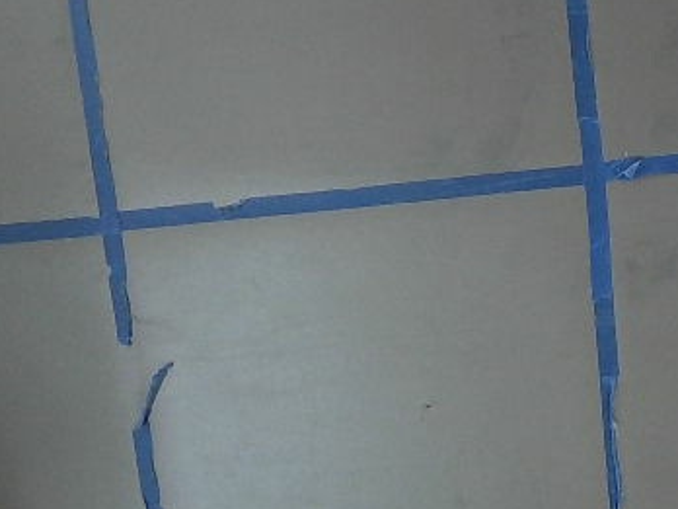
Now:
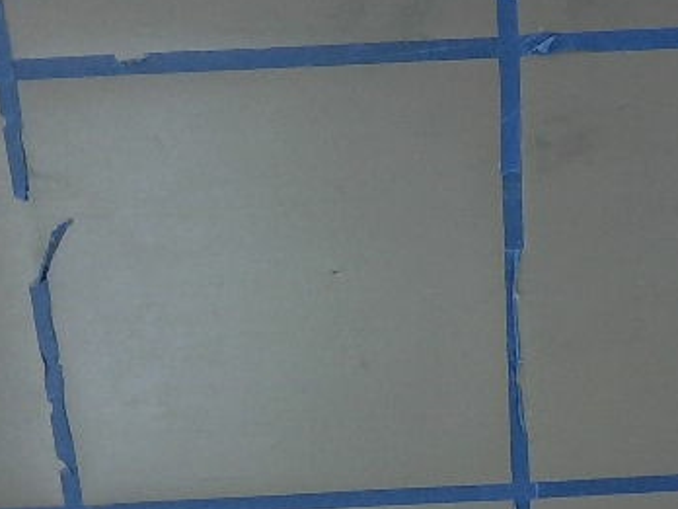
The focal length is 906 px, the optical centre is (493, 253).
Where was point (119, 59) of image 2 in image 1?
[217, 206]
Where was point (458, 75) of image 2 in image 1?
[545, 204]
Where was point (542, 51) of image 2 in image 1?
[628, 176]
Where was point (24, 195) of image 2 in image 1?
[128, 341]
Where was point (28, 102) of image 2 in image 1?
[132, 251]
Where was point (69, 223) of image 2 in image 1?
[170, 366]
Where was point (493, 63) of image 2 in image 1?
[580, 190]
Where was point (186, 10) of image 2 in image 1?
[279, 156]
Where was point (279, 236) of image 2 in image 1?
[372, 372]
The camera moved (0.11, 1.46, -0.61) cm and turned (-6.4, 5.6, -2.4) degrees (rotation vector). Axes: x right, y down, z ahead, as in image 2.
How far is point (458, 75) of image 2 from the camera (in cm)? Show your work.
Same point in image 1: (545, 204)
Lens distortion: small
Corrected for the turn = (545, 204) rotated by (6.4, -5.6, 2.4) degrees = (461, 102)
Parallax in y = 102 - 75 = 27 px
Pixels from centre = 102 - 253 = -151 px
Depth = (focal length · move down - pixels from centre · move ahead) / parallax = (906 · 1.46 - (-151) · (-0.61)) / 27 = (1322.76 - 92.11) / 27 = 1230.65 / 27 = 45.6 cm
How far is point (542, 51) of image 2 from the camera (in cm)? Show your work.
Same point in image 1: (628, 176)
Lens distortion: small
Corrected for the turn = (628, 176) rotated by (6.4, -5.6, 2.4) degrees = (545, 78)
Parallax in y = 78 - 51 = 27 px
Pixels from centre = 78 - 253 = -175 px
Depth = (focal length · move down - pixels from centre · move ahead) / parallax = (906 · 1.46 - (-175) · (-0.61)) / 27 = (1322.76 - 106.75) / 27 = 1216.01 / 27 = 45.0 cm
